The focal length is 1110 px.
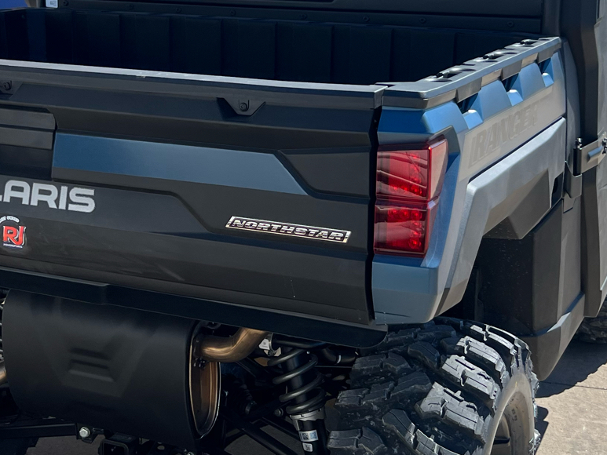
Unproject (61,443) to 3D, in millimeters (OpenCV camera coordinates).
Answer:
(-913, 813, 4216)

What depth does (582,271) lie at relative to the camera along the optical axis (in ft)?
12.2

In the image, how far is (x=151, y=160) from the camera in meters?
2.40

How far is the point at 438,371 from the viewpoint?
8.67ft

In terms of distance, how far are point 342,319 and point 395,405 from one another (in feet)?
1.20

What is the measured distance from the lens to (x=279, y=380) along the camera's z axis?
114 inches

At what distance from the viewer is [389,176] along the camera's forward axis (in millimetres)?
2203

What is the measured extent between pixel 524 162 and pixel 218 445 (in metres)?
1.11

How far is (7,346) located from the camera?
2.79 meters

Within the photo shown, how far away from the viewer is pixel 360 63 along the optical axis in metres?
3.49

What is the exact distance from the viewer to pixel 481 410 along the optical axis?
264 centimetres

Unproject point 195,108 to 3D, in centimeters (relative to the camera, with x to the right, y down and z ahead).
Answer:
(-23, -25, 233)

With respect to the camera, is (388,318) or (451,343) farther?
(451,343)

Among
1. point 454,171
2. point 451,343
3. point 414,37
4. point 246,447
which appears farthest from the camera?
point 246,447

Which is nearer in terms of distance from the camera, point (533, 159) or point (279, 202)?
point (279, 202)

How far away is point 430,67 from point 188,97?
4.17 feet

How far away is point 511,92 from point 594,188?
1.01 meters

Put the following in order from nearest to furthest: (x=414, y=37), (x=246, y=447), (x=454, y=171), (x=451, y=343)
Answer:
(x=454, y=171) < (x=451, y=343) < (x=414, y=37) < (x=246, y=447)

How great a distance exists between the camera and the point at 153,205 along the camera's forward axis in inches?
95.1

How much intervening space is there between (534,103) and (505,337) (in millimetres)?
609

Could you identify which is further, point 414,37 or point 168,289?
point 414,37

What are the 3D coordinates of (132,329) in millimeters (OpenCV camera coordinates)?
(-409, 241, 2656)

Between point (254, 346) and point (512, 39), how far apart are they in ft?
4.07
